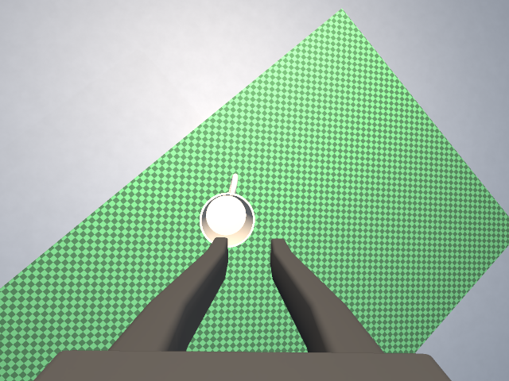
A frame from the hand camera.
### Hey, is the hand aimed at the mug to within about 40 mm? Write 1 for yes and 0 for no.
0

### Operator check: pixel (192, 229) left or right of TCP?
left

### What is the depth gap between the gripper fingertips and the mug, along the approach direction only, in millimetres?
331

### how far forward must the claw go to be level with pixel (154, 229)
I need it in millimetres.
311

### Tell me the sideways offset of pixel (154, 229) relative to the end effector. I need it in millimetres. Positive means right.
-188

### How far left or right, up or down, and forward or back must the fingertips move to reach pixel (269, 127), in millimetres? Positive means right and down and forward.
38, -86, 392

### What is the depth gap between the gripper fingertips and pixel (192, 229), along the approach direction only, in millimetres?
320

